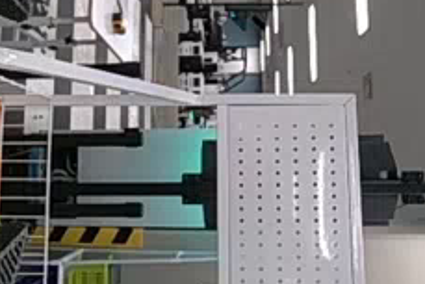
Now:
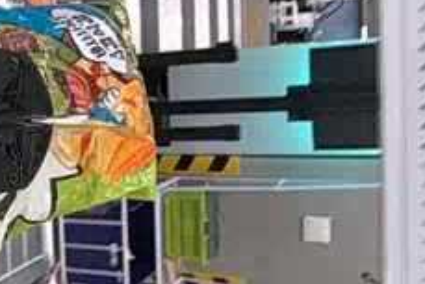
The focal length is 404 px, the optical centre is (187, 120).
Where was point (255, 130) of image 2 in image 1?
[155, 209]
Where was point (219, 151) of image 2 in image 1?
[123, 224]
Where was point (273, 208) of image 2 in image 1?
[172, 279]
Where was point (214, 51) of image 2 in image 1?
[121, 135]
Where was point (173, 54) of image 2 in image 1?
[83, 136]
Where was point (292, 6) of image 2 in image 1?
[199, 78]
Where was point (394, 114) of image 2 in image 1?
[224, 237]
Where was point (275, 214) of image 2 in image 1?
out of view
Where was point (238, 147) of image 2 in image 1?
[140, 222]
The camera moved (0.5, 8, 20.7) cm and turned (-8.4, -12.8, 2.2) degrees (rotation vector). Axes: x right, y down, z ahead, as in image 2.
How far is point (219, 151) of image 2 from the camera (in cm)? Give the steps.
Match in image 1: (123, 224)
Lens distortion: small
With the camera's turn undone = (123, 224) rotated by (8.4, 12.8, -2.2) degrees = (217, 162)
Disparity in y = 162 − 151 = 11 px
Pixels from centre = 162 − 120 = 42 px
Depth = (focal length × move down − pixels from centre × move ahead) / disparity = (404 × 8 − 42 × 20.7) / 11 = (3232 − 869.4) / 11 = 2362.6 / 11 = 214.8 cm
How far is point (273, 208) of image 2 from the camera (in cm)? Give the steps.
Match in image 1: (172, 279)
Lens distortion: small
With the camera's turn undone = (172, 279) rotated by (8.4, 12.8, -2.2) degrees = (267, 215)
Disparity in y = 215 − 208 = 7 px, too small to triangulate
Estimated depth ≈ 201.7 cm
